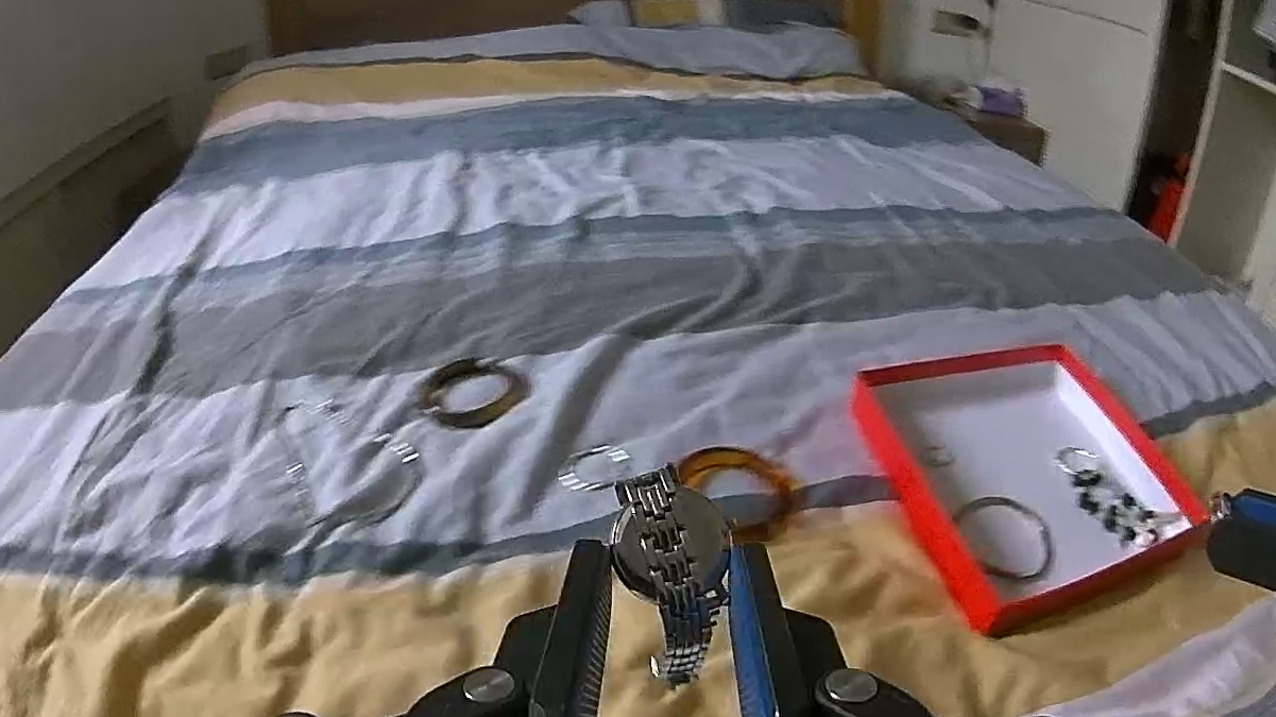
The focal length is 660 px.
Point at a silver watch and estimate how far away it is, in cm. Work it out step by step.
Location: (668, 533)
Edges: (643, 474), (708, 644)
Size in pixels = √((708 − 643)² + (644 − 474)²) = 182 px
Actual size ≈ 3.7 cm
Depth = focal length × actual size ÷ size in pixels = 660 × 3.7 ÷ 182 = 13.4 cm
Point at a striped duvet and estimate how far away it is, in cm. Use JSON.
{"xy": [686, 241], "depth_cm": 69.5}
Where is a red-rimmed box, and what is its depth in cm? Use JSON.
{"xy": [993, 409], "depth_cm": 47.3}
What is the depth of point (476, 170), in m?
0.894
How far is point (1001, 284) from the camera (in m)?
0.632
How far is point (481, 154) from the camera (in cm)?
96.3
